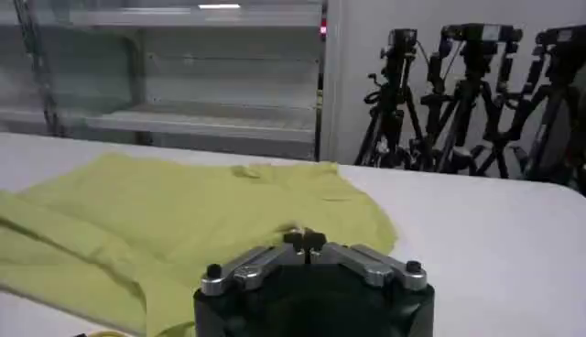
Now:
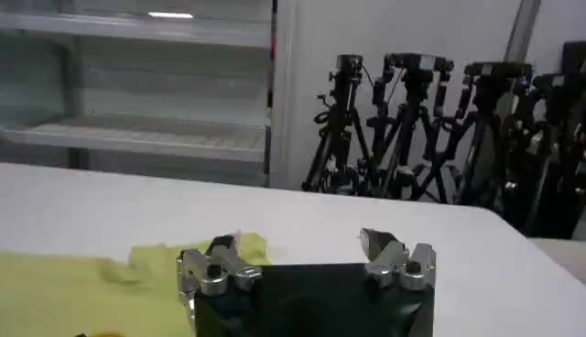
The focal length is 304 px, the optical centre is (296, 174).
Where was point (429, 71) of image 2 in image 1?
[493, 43]
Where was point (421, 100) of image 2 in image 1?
[483, 75]
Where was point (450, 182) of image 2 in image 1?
[513, 164]
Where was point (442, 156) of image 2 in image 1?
[506, 136]
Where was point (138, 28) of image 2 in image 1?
[194, 16]
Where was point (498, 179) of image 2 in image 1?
[574, 159]
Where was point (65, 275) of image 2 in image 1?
[144, 232]
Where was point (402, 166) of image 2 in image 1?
[458, 147]
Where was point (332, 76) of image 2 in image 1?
[384, 53]
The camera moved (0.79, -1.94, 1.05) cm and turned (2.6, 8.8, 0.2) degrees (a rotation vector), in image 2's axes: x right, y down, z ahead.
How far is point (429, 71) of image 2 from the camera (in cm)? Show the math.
Same point in image 1: (493, 43)
Lens distortion: small
Without the rotation = (493, 43) rotated by (-2.6, -8.8, -0.2) degrees = (429, 68)
Shift in y = 68 - 71 = -3 px, too small to triangulate
Depth by eye ≈ 106.6 cm
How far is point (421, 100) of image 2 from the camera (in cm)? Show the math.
Same point in image 1: (483, 75)
Lens distortion: small
Without the rotation = (483, 75) rotated by (-2.6, -8.8, -0.2) degrees = (422, 96)
Shift in y = 96 - 100 = -4 px, too small to triangulate
Depth by eye ≈ 109.9 cm
